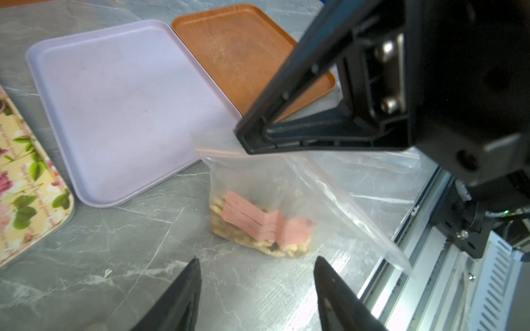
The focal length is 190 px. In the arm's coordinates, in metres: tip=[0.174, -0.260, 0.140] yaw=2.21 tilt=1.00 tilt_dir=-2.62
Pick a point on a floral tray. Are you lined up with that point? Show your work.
Floral tray: pixel (43, 200)
Going straight down, the gripper lands at: (238, 272)
Offset right in the picture ≈ -0.220 m
Offset up in the picture ≈ 0.065 m
Picture right, in the arm's axes = (cos(yaw), sin(yaw)) = (cos(2.21), sin(2.21)) = (-0.597, 0.803)
Picture up, in the arm's axes = (-sin(yaw), cos(yaw)) = (-0.803, -0.597)
Move = offset right · picture right + offset up · picture up = -0.220 · (-0.597, 0.803) + 0.065 · (-0.803, -0.597) = (0.079, -0.215) m
Goal = tip + move = (0.174, -0.260) + (0.079, -0.215) = (0.253, -0.475) m
Length of the move = √(0.079² + (-0.215)²) = 0.229 m
Lined up (within 0.02 m)? 0.229 ≥ 0.02, so no
